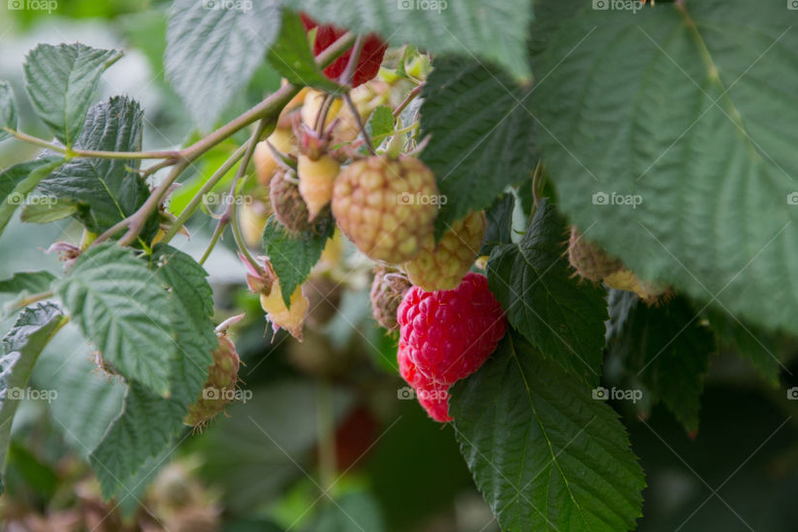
Q1. Distance, the unripe green raspberry at (386, 207) to the green leaf at (499, 105)? A rough figure will do.
A1. about 3 cm

Q2. how far away is the green leaf at (499, 105) from the camera in this shot
A rough figure will do.
A2. about 19 cm

Q3. Tell me the distance from the viewpoint to the point at (448, 327). A rough figure will do.
A3. about 23 cm

